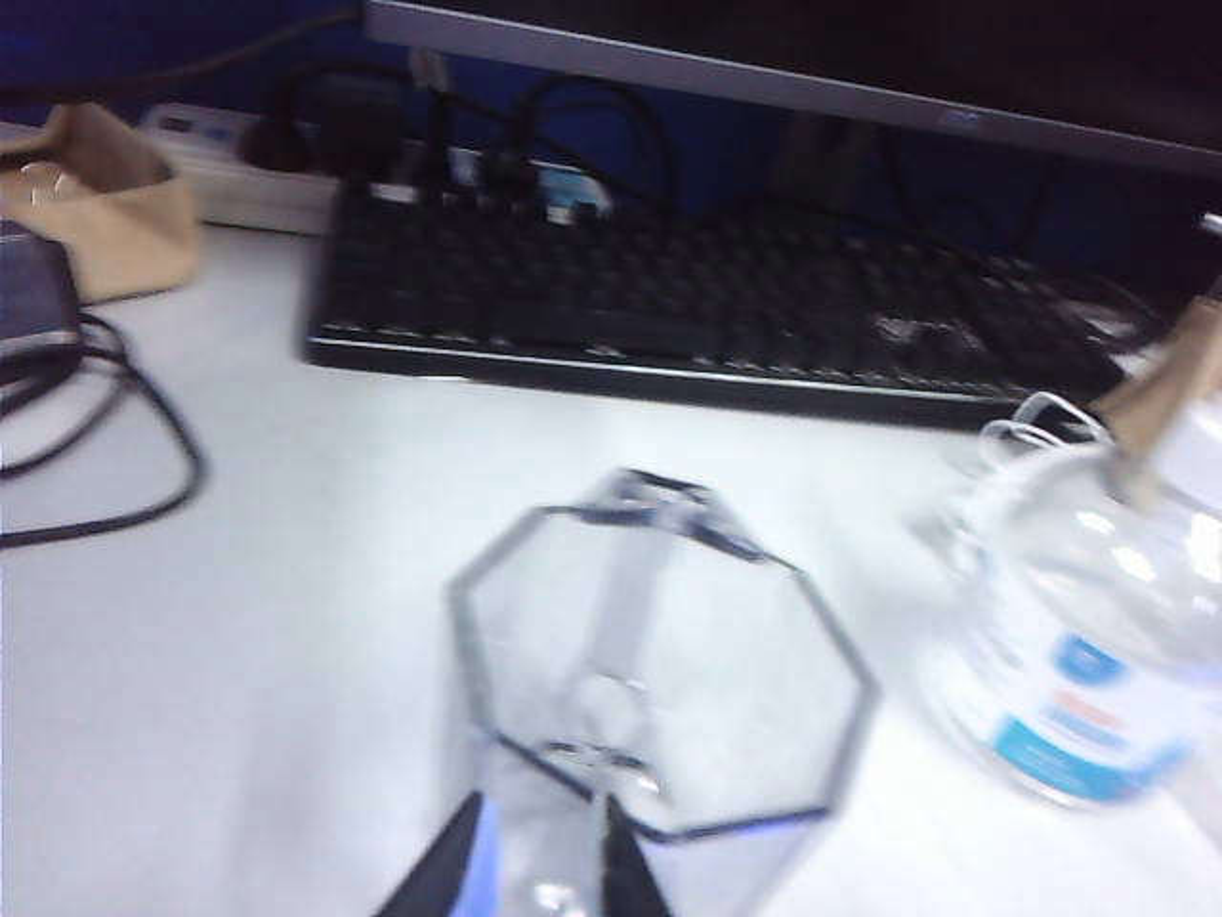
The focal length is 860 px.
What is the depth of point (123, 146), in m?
0.429
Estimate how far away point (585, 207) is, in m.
0.493
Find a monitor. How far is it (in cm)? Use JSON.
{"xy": [1089, 77], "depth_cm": 48.4}
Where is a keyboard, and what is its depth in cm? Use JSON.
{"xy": [799, 316], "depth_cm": 45.6}
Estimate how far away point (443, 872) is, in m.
0.081
